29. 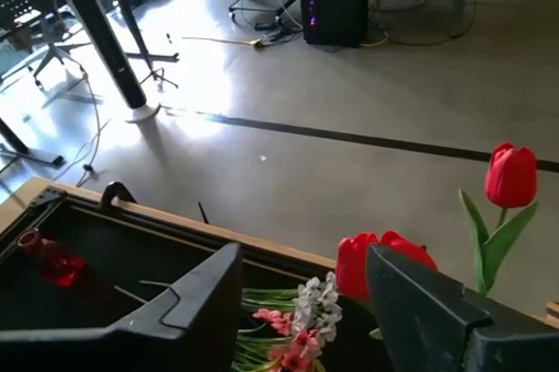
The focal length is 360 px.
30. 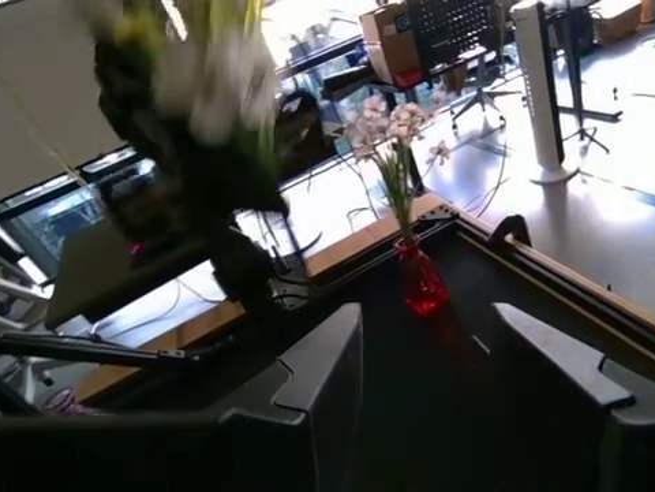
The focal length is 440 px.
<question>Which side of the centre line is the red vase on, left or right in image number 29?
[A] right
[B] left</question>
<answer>B</answer>
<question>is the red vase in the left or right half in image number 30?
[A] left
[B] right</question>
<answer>B</answer>
